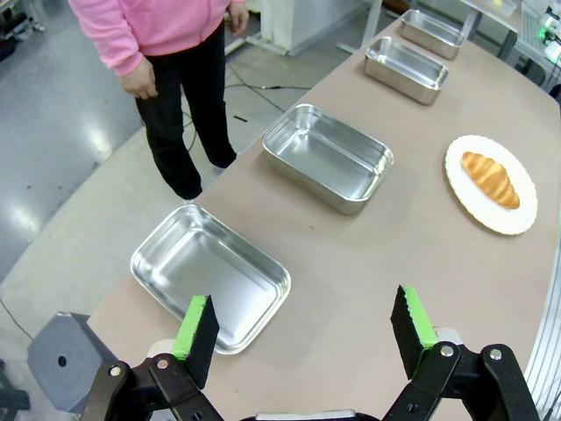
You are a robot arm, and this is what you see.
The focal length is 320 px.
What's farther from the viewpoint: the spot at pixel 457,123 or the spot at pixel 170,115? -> the spot at pixel 170,115
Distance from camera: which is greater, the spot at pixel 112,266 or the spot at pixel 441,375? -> the spot at pixel 112,266
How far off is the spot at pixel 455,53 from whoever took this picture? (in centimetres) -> approximately 69.3 centimeters
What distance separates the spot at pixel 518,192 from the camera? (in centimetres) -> approximately 50.2 centimeters
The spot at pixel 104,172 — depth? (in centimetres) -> approximately 161.3 centimeters
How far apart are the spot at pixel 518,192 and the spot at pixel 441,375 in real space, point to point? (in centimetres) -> approximately 60.5 centimeters
